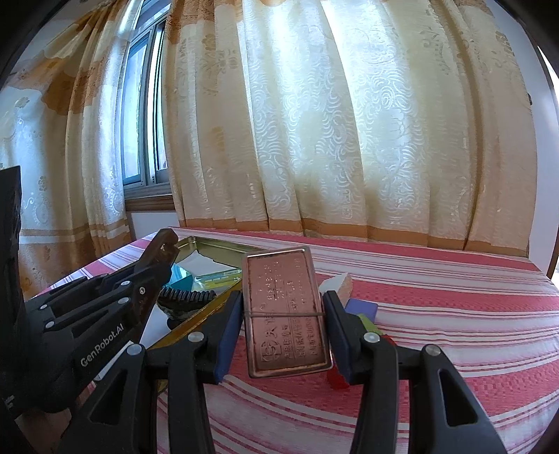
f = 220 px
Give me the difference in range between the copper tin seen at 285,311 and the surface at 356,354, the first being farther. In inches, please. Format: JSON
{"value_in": 1.6}

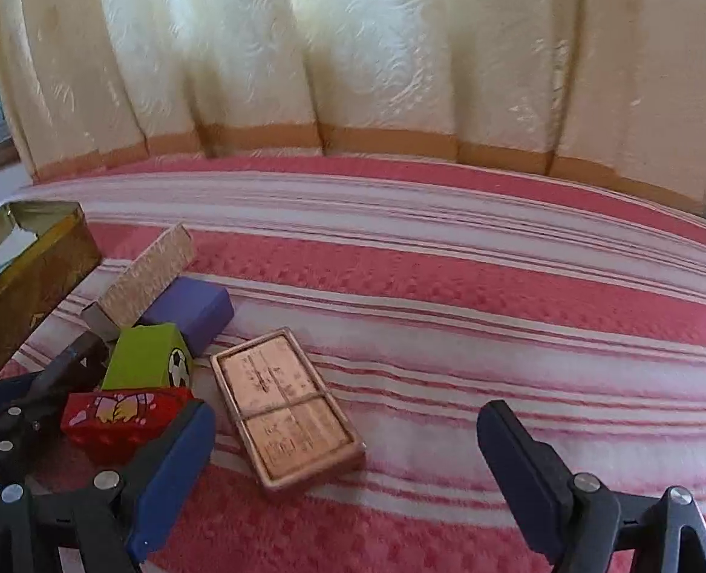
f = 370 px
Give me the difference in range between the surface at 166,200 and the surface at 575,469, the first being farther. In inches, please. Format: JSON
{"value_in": 8.5}

